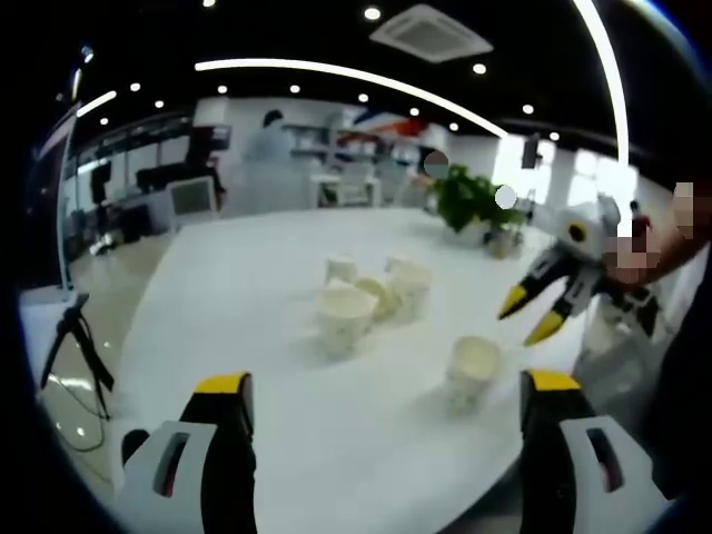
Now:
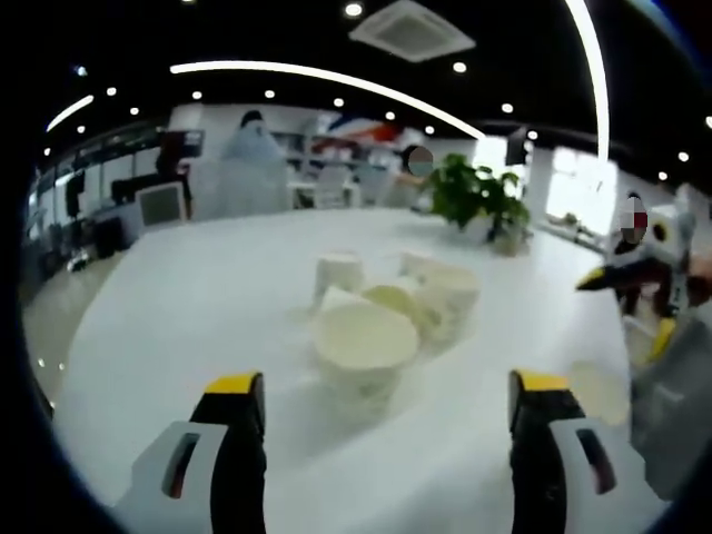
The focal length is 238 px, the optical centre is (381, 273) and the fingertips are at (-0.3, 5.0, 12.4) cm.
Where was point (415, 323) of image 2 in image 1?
[381, 303]
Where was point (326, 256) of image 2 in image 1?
[331, 256]
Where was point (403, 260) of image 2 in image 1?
[387, 261]
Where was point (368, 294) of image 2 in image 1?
[358, 283]
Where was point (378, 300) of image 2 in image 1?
[363, 288]
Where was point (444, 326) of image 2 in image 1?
[404, 307]
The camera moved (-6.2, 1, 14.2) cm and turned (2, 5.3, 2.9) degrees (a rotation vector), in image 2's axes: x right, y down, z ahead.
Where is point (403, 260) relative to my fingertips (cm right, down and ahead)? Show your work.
Match in image 1: (387, 261)
Lens distortion: small
Without the rotation = (387, 261) rotated by (-2, -5.3, -2.9) degrees = (365, 270)
Shift in x = 365 - 403 = -38 px
Pixels from centre = 365 - 381 = -16 px
Depth = (focal length × move right - pixels from centre × move ahead) / shift = (238 × (-6.2) - (-16) × 14.2) / (-38) = (-1475.6 - (-227.2)) / (-38) = -1248.4 / (-38) = 32.9 cm
Right of the camera = (x - centre x) × depth / focal length = (403 - 381) × 32.9 / 238 = 3.0 cm
Down from the camera = (y - centre y) × depth / focal length = (260 - 273) × 32.9 / 238 = -1.8 cm
Offset = (right, down, depth) - fingertips = (3.0, -1.8, 32.9) - (-0.3, 5.0, 12.4) = (3.3, -6.8, 20.5) cm
Between the fingers? no
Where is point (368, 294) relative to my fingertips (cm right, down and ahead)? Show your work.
Match in image 1: (358, 283)
Lens distortion: small
Without the rotation = (358, 283) rotated by (-2, -5.3, -2.9) degrees = (336, 293)
Shift in x = 336 - 368 = -32 px
Pixels from centre = 336 - 381 = -45 px
Depth = (focal length × move right - pixels from centre × move ahead) / shift = (238 × (-6.2) - (-45) × 14.2) / (-32) = (-1475.6 - (-639)) / (-32) = -836.6 / (-32) = 26.1 cm
Right of the camera = (x - centre x) × depth / focal length = (368 - 381) × 26.1 / 238 = -1.4 cm
Down from the camera = (y - centre y) × depth / focal length = (294 - 273) × 26.1 / 238 = 2.3 cm
Offset = (right, down, depth) - fingertips = (-1.4, 2.3, 26.1) - (-0.3, 5.0, 12.4) = (-1.1, -2.7, 13.7) cm
Between the fingers? no
